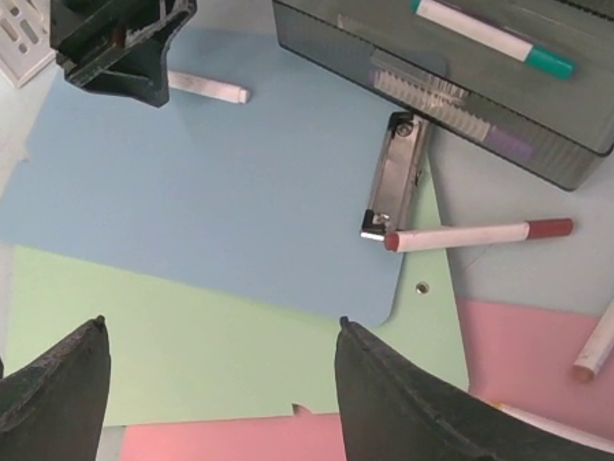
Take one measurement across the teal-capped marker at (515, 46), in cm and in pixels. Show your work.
Physical span: about 12.3 cm
Opposite edges: (412, 1), (572, 72)
Apparent span = sqrt((572 - 412)^2 + (72 - 1)^2) = 175 px
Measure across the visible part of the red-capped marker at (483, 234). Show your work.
Physical span: about 12.3 cm
Opposite edges: (384, 243), (574, 227)
Apparent span = sqrt((574 - 384)^2 + (243 - 227)^2) = 191 px
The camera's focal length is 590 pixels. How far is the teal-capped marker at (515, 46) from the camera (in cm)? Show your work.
Distance from the camera = focal length * physical span / apparent span = 590 * 12.3 / 175 = 41.5 cm
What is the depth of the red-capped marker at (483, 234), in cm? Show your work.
Distance from the camera = focal length * physical span / apparent span = 590 * 12.3 / 191 = 38.0 cm
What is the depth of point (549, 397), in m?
0.351
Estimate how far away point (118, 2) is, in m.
0.326
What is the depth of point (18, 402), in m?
0.092
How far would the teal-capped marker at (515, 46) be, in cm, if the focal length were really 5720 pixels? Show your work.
Distance from the camera = focal length * physical span / apparent span = 5720 * 12.3 / 175 = 402.0 cm
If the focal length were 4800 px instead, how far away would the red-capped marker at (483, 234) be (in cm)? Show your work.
Distance from the camera = focal length * physical span / apparent span = 4800 * 12.3 / 191 = 309.1 cm
